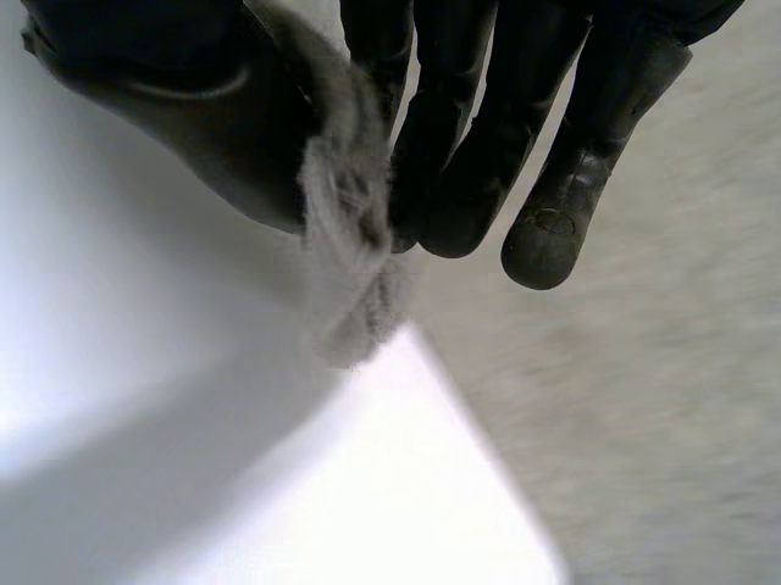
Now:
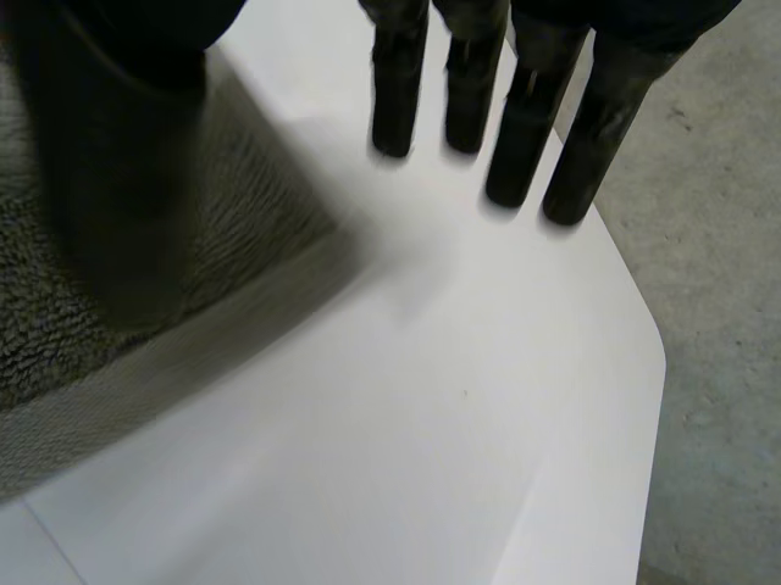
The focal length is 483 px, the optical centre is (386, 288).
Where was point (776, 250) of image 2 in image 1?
[634, 488]
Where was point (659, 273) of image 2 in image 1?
[547, 507]
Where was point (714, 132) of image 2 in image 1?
[564, 388]
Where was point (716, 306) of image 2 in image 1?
[601, 539]
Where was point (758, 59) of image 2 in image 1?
[582, 336]
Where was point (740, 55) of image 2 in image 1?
[569, 332]
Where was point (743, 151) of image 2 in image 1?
[589, 404]
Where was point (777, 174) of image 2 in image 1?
[618, 424]
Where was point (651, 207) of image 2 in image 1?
[529, 447]
